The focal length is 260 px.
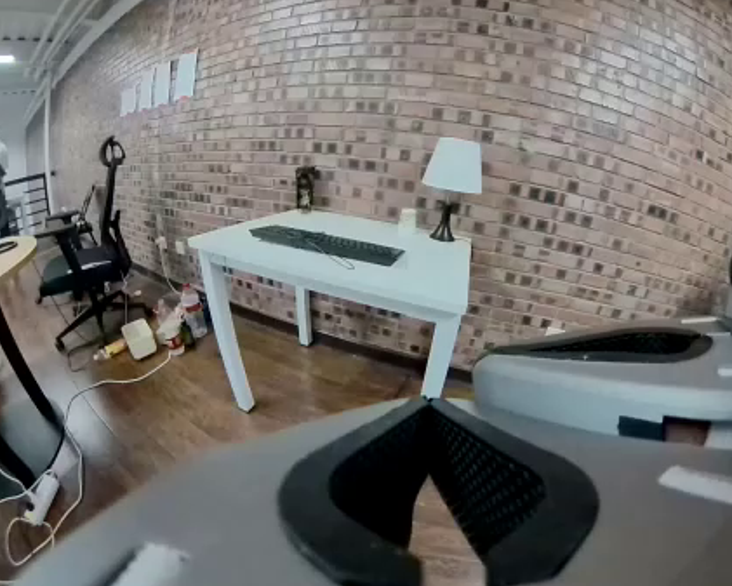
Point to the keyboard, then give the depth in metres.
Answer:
(327,244), 0.703 metres

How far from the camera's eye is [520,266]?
3.169ft

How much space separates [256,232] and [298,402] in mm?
820

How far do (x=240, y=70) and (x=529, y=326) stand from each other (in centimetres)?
193.7

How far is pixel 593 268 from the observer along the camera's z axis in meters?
0.840

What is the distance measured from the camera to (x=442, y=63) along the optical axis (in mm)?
764

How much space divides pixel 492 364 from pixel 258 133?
1.494 meters

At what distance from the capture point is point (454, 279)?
60.5 cm

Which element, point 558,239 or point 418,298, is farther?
point 558,239

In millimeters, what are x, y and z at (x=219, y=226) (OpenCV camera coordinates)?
(-890, -380, 1515)

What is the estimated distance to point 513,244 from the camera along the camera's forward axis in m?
0.942

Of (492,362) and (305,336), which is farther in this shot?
(305,336)

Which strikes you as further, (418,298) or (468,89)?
(468,89)

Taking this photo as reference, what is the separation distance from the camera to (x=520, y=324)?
3.484ft

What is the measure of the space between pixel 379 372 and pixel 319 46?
160.8 cm

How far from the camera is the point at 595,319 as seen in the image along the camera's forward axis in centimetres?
91.2

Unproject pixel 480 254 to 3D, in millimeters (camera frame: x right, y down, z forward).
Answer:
(475, -159, 1013)

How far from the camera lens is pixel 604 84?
54.4 centimetres
